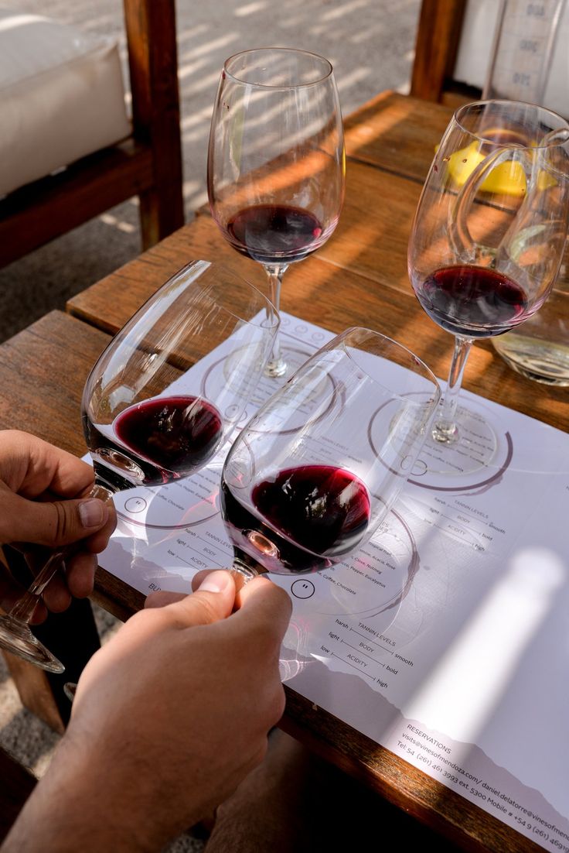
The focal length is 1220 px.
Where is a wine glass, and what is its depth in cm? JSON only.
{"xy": [277, 160], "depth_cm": 71.0}
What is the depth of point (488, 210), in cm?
65.3
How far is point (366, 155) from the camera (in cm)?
96.2
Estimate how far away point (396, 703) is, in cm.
57.2
